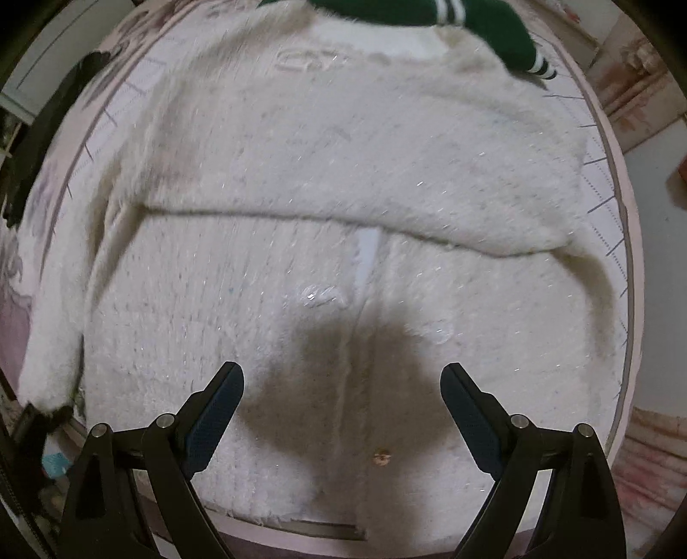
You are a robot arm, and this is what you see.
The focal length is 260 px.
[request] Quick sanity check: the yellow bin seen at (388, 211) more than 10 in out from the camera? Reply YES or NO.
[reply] I can't spot any yellow bin.
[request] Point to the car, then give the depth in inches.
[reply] I can't spot any car.
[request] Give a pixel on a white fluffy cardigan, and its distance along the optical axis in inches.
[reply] (343, 181), 6.4 in
